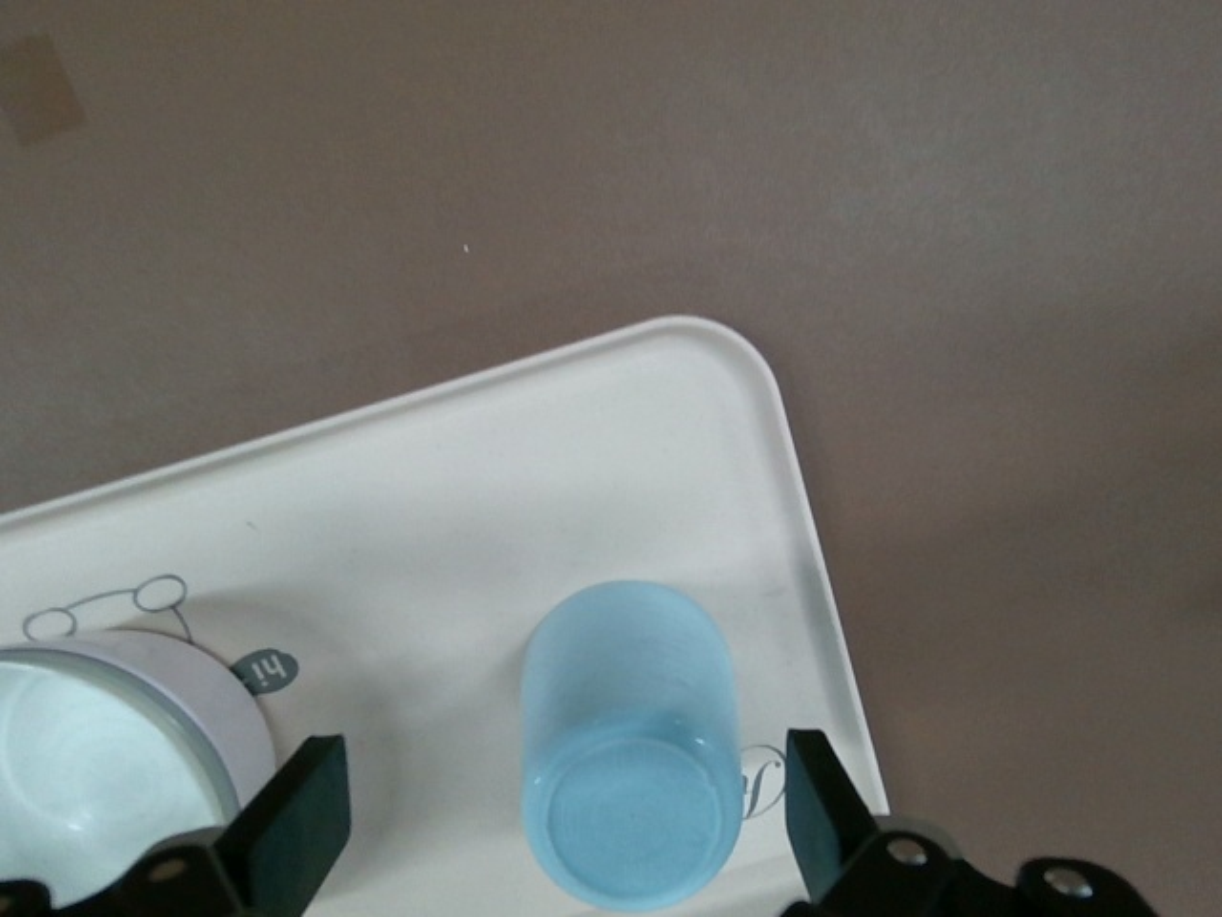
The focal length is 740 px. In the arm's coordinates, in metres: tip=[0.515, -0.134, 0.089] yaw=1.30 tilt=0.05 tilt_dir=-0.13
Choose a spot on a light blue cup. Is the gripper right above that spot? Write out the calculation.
Light blue cup: at (631, 768)
Where the gripper would land: (572, 731)
Error right in the picture ≈ 0.013 m
Error up in the picture ≈ -0.007 m
Picture right, in the arm's axes = (cos(yaw), sin(yaw)) = (cos(1.30), sin(1.30)) = (0.267, 0.964)
Picture up, in the arm's axes = (-sin(yaw), cos(yaw)) = (-0.964, 0.267)
Move = error right · picture right + error up · picture up = 0.013 · (0.267, 0.964) + (-0.007) · (-0.964, 0.267) = (0.010, 0.011) m
Goal = tip + move = (0.515, -0.134) + (0.010, 0.011) = (0.525, -0.123) m
Distance to move = √(0.010² + 0.011²) = 0.015 m
Lined up (within 0.02 m)? 0.015 < 0.02, so yes
